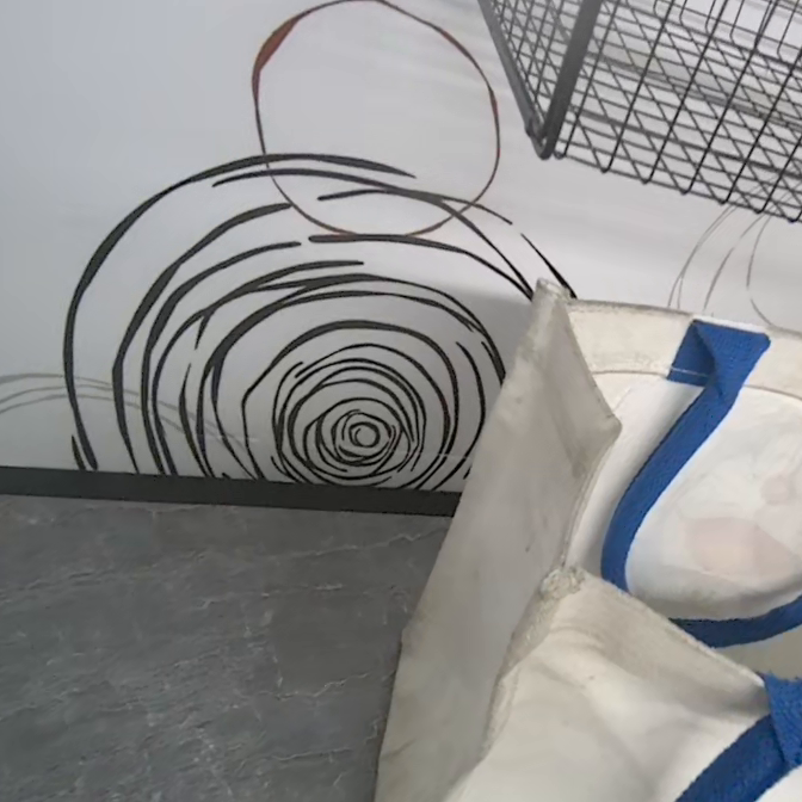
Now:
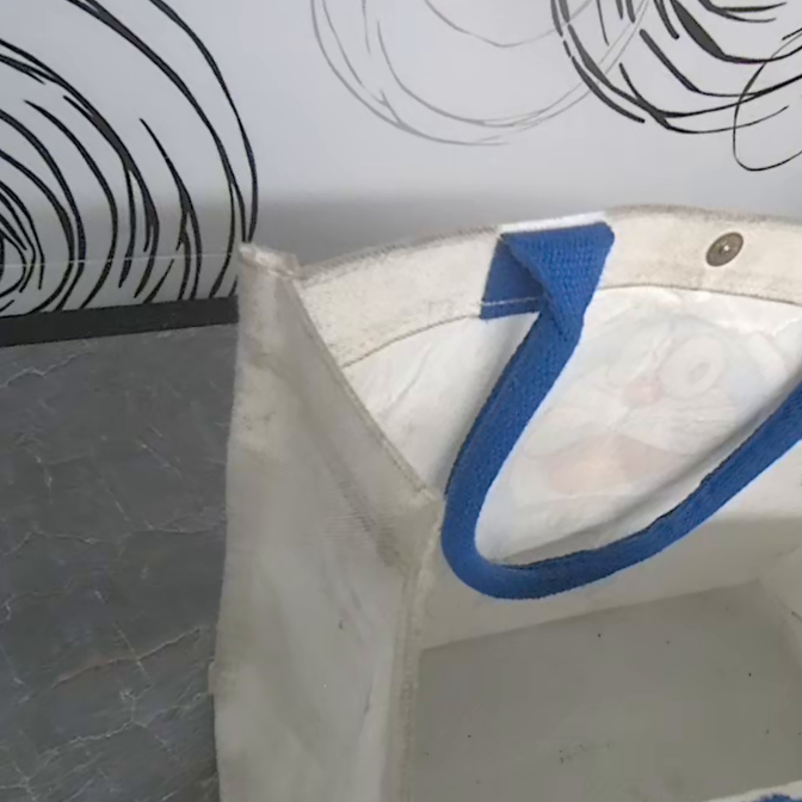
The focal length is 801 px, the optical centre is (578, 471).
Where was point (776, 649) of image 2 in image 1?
out of view
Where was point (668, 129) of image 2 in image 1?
out of view
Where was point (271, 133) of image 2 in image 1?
hidden
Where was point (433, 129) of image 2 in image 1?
hidden
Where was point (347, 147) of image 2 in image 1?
hidden
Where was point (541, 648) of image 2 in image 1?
out of view
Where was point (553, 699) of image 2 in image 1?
out of view
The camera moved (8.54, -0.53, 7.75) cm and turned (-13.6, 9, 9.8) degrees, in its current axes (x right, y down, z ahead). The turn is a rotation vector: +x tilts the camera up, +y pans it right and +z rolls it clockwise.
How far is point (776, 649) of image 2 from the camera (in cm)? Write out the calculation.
Match in image 1: out of view, so can't triangulate
Depth: about 46.9 cm
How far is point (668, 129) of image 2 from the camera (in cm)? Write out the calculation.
Match in image 1: out of view, so can't triangulate
Depth: about 57.8 cm
